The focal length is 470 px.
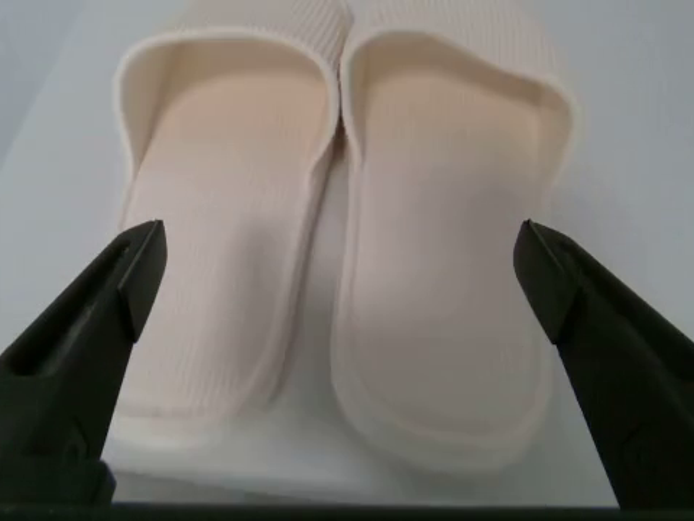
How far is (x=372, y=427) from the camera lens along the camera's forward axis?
7.04 inches

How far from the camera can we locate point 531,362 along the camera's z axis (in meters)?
0.191

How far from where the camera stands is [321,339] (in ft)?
0.648

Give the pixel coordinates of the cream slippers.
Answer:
(431, 230)

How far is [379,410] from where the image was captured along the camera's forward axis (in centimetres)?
18.0
